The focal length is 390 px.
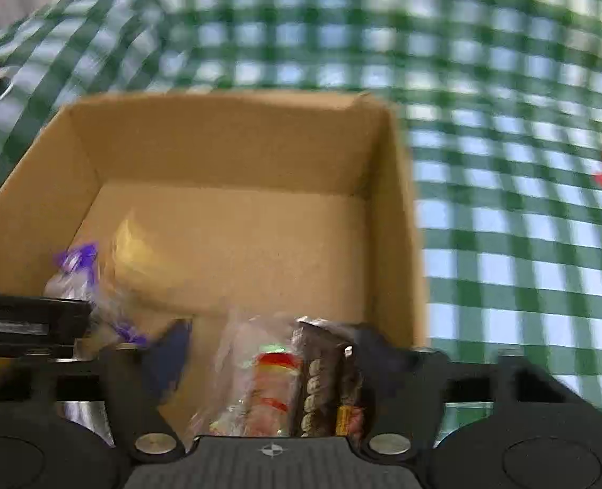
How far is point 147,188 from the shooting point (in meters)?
0.363

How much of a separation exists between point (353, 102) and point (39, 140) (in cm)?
25.3

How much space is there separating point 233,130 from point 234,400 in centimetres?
20.8

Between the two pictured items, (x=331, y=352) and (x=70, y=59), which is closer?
(x=331, y=352)

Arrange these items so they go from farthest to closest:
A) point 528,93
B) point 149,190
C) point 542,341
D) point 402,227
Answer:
point 528,93 → point 149,190 → point 542,341 → point 402,227

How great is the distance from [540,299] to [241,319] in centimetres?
26.1

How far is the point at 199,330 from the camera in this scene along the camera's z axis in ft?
0.921

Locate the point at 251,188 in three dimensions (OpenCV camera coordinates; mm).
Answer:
(-45, -52, 359)

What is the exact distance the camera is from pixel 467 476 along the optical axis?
48mm

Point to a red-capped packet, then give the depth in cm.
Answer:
[272,384], 22.4 cm

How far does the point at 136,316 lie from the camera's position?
286 mm

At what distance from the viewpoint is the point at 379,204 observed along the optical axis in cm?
29.7

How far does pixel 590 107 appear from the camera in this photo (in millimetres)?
459

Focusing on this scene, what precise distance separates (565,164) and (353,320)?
0.356 metres

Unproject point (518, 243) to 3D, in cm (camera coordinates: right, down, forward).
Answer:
(21.4, -0.1, 35.0)

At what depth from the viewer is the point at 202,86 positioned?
0.517 meters

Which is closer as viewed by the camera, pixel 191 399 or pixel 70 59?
pixel 191 399

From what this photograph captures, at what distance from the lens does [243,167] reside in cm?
34.3
